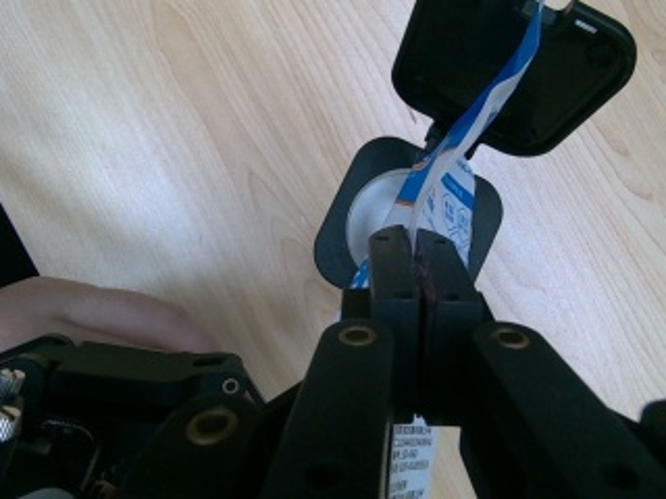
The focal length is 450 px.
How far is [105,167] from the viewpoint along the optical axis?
286mm

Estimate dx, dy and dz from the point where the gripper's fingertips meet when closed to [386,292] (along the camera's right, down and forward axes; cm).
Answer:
(-0.8, 0.1, -2.8)

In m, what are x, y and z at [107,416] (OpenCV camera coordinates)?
(-0.066, 0.050, 0.139)

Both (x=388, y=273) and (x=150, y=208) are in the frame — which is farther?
(x=150, y=208)

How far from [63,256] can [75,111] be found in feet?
0.292

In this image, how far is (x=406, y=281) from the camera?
8.7 cm

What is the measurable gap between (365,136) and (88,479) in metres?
0.224

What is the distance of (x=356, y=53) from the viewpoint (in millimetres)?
287

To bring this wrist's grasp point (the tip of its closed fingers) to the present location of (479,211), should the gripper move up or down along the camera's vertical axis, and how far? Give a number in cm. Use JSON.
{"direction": "up", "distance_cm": 2.4}

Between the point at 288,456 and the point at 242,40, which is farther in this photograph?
the point at 242,40

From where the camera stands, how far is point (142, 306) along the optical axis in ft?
0.615

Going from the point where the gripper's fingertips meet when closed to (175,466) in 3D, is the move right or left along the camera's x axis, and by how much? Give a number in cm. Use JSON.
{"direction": "left", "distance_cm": 3.6}

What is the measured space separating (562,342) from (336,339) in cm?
25.6

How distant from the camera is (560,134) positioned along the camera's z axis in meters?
0.169

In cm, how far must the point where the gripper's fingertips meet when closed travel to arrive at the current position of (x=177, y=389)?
8.0

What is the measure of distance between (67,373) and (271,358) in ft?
0.502

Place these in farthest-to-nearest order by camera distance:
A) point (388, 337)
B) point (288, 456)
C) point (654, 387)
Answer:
point (654, 387) > point (388, 337) > point (288, 456)

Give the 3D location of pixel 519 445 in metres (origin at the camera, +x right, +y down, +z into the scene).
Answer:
(0.024, 0.025, 0.056)

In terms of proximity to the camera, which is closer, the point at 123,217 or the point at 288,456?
the point at 288,456

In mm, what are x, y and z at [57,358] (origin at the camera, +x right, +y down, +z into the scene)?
(-81, 32, 140)

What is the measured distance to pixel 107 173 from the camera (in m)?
0.286

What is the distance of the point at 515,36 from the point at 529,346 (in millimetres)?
113

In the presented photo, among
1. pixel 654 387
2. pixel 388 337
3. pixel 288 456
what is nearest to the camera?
pixel 288 456

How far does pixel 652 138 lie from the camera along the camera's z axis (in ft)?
0.926

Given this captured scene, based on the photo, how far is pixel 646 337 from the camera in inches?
10.91

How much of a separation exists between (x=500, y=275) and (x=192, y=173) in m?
0.202

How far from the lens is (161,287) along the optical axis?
283 millimetres
